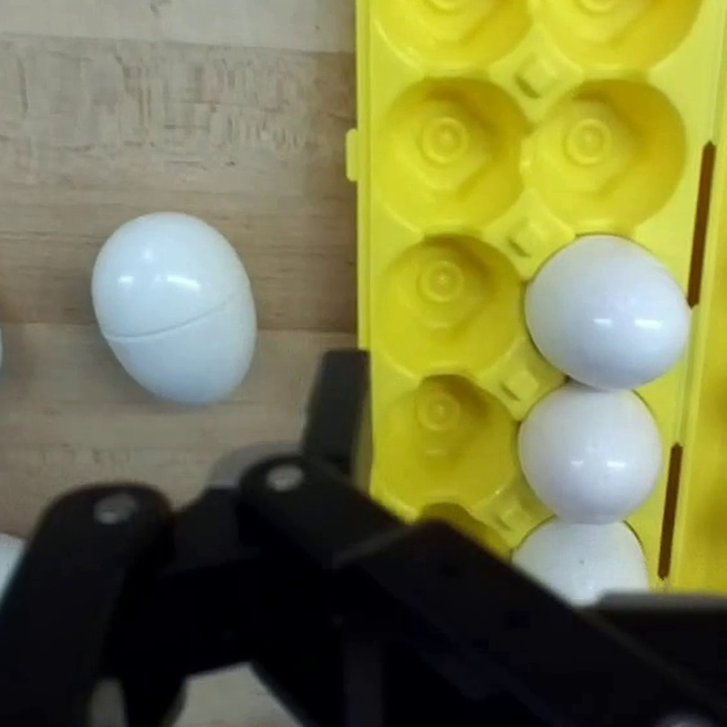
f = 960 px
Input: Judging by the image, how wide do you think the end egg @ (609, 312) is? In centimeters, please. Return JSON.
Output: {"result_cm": 4.8}
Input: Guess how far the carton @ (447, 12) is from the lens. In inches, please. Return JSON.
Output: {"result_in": 11.5}
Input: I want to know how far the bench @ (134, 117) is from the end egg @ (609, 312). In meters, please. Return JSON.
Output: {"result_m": 0.157}
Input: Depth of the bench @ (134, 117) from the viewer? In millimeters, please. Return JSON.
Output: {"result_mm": 297}
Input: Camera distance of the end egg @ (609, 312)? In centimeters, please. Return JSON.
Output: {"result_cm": 27.5}
